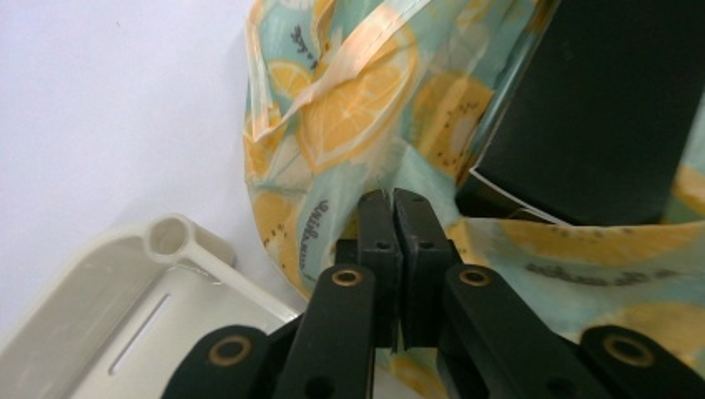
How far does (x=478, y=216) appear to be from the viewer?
0.318ft

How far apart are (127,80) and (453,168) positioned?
175 millimetres

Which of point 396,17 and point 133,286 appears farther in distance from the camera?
point 133,286

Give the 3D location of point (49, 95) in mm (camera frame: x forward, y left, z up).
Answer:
(187, 159, 54)

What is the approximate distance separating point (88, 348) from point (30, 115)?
5.04 inches

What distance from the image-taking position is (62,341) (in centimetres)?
12.5

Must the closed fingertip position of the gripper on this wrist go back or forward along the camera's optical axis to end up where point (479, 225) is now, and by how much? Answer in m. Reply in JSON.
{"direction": "back", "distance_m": 0.022}

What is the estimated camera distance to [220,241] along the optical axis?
0.15 meters

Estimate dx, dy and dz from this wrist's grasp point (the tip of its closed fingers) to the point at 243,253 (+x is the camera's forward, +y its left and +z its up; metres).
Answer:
(0.039, 0.056, -0.015)

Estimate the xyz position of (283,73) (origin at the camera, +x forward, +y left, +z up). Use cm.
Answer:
(14.5, 2.8, 5.1)

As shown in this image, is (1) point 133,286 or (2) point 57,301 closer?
(2) point 57,301

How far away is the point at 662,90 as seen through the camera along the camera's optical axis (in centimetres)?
10.1

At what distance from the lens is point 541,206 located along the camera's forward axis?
9.5 centimetres

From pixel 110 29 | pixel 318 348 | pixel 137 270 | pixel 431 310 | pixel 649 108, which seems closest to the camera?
pixel 318 348

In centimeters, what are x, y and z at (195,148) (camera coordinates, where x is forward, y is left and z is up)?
(17.0, 7.4, 2.4)

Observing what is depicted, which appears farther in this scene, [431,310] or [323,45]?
[323,45]

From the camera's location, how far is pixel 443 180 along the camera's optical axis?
10.2cm

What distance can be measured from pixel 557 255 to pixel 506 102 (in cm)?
4.6

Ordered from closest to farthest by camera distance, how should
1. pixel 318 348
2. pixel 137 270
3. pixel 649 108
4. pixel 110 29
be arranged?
1. pixel 318 348
2. pixel 649 108
3. pixel 137 270
4. pixel 110 29

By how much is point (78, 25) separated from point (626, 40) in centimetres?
25.7

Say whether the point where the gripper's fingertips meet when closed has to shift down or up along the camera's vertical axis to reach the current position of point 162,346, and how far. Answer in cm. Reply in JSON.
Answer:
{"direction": "down", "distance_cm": 5.0}

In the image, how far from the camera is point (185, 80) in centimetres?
18.3

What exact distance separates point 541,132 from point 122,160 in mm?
177

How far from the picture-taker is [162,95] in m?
0.18

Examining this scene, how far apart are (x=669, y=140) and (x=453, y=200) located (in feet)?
0.20

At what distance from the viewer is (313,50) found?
0.15 meters

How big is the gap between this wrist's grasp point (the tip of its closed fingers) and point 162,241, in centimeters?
7.3
